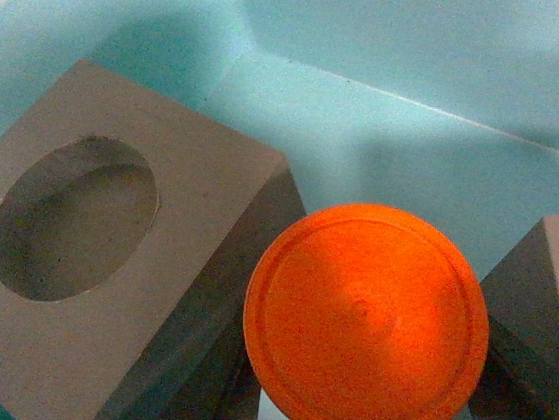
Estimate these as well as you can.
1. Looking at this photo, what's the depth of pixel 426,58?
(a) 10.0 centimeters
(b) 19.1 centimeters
(b) 19.1 centimeters
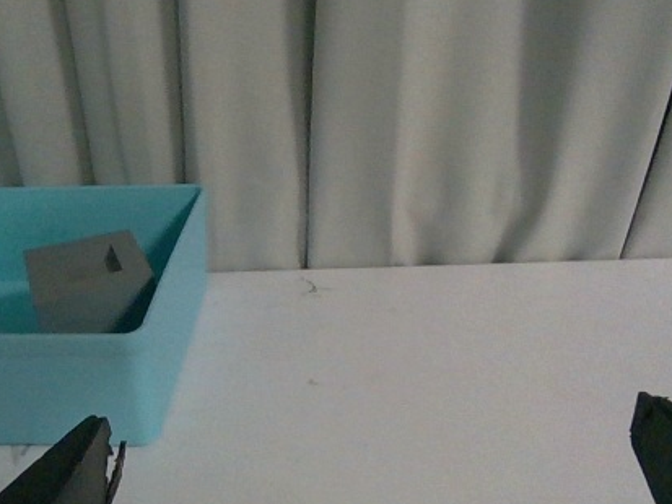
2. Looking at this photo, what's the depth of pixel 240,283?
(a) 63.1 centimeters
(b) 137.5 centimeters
(a) 63.1 centimeters
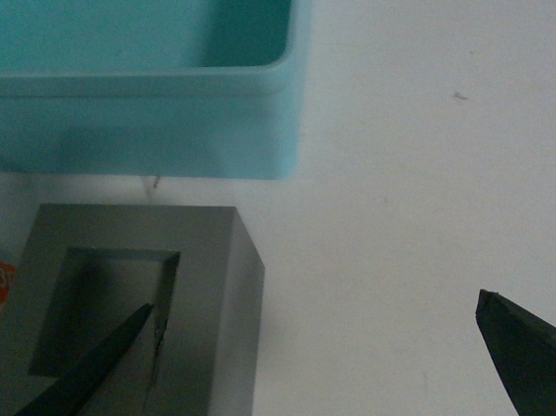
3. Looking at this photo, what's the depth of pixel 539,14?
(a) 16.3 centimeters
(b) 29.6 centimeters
(b) 29.6 centimeters
